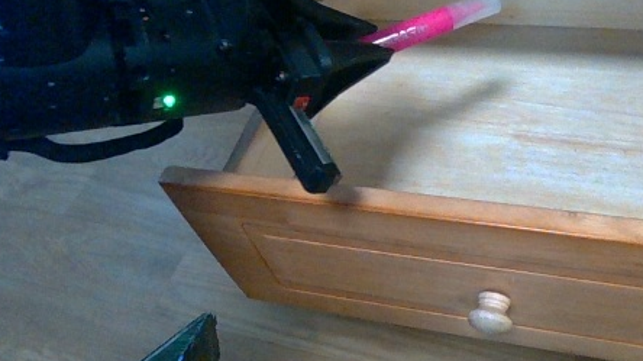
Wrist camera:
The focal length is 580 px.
### Where's the pink marker relative to the claw, left or right?
Options: left | right
right

### sideways offset the drawer knob vs gripper
Options: 0.041 m to the right | 0.041 m to the left
0.041 m to the right

